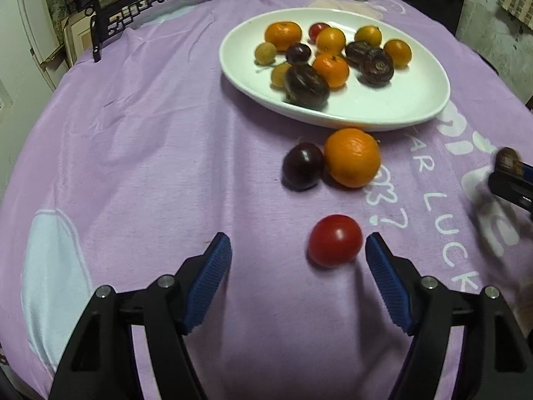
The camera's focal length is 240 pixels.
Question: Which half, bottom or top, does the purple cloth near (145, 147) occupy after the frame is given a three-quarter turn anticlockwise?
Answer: Top

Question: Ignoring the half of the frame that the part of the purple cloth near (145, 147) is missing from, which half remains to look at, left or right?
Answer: Left

